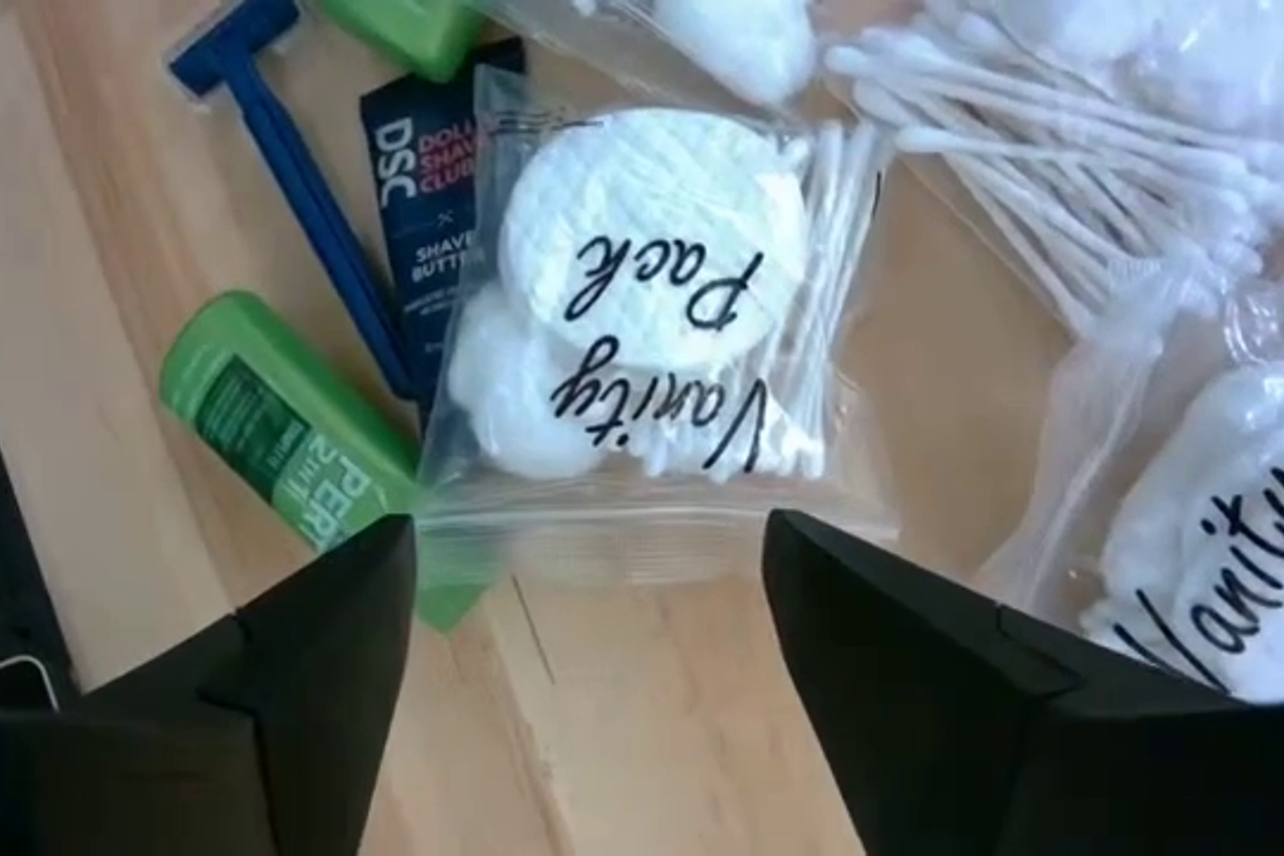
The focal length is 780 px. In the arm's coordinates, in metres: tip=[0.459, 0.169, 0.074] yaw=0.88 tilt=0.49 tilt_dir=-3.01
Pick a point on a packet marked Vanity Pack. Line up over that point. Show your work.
Packet marked Vanity Pack: pixel (657, 310)
Where the gripper would land: (670, 515)
Gap right in the picture ≈ -0.003 m
Gap up in the picture ≈ 0.039 m
Picture right, in the arm's axes = (cos(yaw), sin(yaw)) = (cos(0.88), sin(0.88)) = (0.637, 0.771)
Picture up, in the arm's axes = (-sin(yaw), cos(yaw)) = (-0.771, 0.637)
Move = gap right · picture right + gap up · picture up = -0.003 · (0.637, 0.771) + 0.039 · (-0.771, 0.637) = (-0.032, 0.023) m
New position = tip + move = (0.459, 0.169) + (-0.032, 0.023) = (0.427, 0.192) m
Length of the move = √((-0.032)² + 0.023²) = 0.039 m
Lined up already (within 0.02 m)? 0.039 ≥ 0.02, so no
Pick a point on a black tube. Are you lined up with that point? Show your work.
Black tube: pixel (424, 146)
Where the gripper would land: (670, 515)
Gap right in the picture ≈ -0.066 m
Gap up in the picture ≈ 0.084 m
Picture right, in the arm's axes = (cos(yaw), sin(yaw)) = (cos(0.88), sin(0.88)) = (0.637, 0.771)
Picture up, in the arm's axes = (-sin(yaw), cos(yaw)) = (-0.771, 0.637)
Move = gap right · picture right + gap up · picture up = -0.066 · (0.637, 0.771) + 0.084 · (-0.771, 0.637) = (-0.107, 0.003) m
New position = tip + move = (0.459, 0.169) + (-0.107, 0.003) = (0.352, 0.172) m
Length of the move = √((-0.107)² + 0.003²) = 0.107 m
Lined up (within 0.02 m)? 0.107 ≥ 0.02, so no
